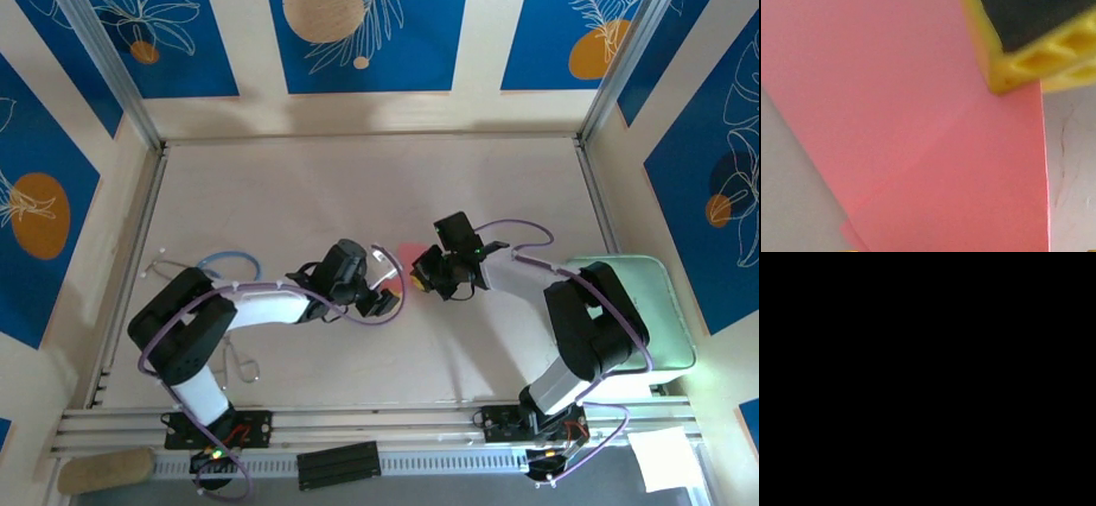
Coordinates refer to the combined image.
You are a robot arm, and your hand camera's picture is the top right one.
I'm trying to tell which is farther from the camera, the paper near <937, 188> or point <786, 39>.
point <786, 39>
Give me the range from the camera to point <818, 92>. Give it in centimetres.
approx. 16.7cm
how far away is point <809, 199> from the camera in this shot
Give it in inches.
approx. 5.9in
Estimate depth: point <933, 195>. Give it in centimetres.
approx. 14.5cm
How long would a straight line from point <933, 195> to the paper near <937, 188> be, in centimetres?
approx. 0.3cm
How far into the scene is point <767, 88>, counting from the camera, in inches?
approx. 6.7in
